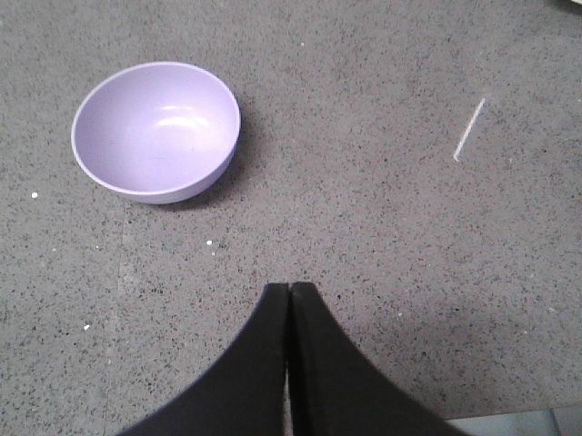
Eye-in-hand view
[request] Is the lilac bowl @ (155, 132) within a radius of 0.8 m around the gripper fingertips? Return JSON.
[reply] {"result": true}
